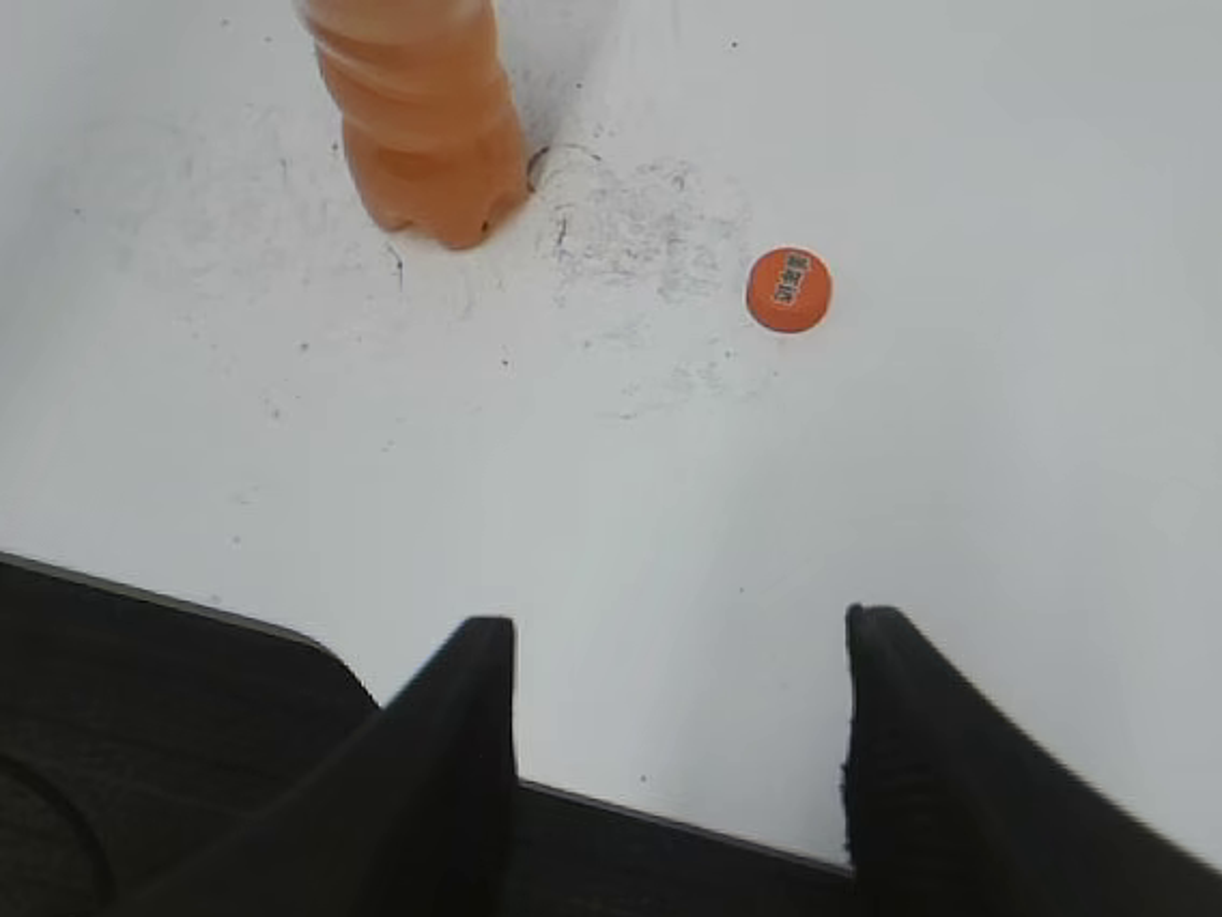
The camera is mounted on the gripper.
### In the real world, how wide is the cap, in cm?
3 centimeters.

